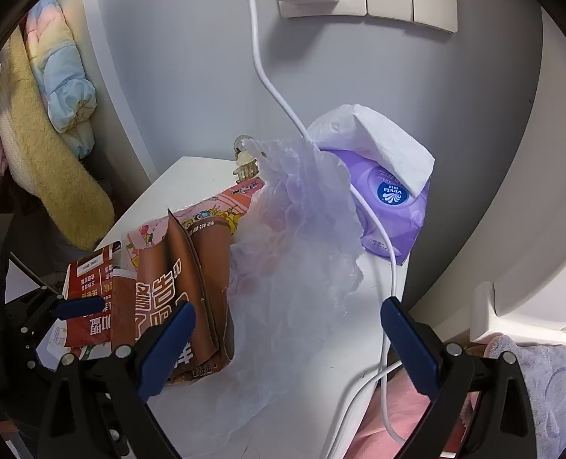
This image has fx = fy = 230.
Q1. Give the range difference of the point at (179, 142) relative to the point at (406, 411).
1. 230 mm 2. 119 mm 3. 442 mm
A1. 1. 230 mm

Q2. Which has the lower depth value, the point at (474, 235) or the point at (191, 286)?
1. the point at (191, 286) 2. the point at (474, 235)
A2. 1. the point at (191, 286)

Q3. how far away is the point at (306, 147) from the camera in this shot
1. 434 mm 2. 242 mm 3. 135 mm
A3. 3. 135 mm

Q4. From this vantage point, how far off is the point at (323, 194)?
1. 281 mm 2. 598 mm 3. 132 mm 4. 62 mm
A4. 3. 132 mm

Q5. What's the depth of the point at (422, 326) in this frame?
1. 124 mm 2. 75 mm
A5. 2. 75 mm

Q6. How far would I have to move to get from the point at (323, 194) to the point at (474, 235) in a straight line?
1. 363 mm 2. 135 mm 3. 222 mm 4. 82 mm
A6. 3. 222 mm

